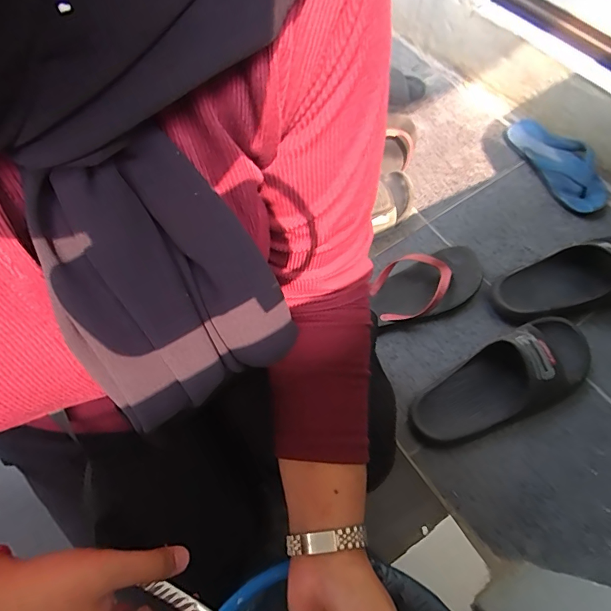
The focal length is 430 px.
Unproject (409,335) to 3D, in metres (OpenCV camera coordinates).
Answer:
(0.167, 0.048, 0.688)

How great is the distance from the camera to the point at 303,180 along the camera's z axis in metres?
0.238

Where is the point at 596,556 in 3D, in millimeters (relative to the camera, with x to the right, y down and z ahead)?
(373, 321, 539)

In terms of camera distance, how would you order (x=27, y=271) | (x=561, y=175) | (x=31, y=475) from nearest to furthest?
(x=27, y=271), (x=31, y=475), (x=561, y=175)

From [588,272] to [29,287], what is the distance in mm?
740

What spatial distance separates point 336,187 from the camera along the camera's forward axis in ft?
0.812

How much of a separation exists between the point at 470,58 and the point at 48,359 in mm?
996

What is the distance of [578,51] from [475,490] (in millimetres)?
762

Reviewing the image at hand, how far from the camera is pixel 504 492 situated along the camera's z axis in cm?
58.0

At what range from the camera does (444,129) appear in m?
0.890

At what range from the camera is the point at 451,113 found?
2.990ft

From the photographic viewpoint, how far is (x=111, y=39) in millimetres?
127

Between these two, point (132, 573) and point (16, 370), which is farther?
point (132, 573)

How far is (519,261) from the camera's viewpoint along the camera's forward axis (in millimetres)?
743

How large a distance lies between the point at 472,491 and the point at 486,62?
82.0 cm

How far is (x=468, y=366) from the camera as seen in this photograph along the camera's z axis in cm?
61.9

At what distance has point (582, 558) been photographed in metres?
0.539

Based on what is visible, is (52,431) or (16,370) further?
(52,431)

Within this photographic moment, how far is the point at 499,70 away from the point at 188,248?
918 mm

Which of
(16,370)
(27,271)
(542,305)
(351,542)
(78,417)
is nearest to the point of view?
(27,271)

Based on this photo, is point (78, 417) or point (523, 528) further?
point (523, 528)

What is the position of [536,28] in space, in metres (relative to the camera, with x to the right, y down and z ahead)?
(0.423, -0.506, 0.793)

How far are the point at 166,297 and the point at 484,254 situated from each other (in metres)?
0.672
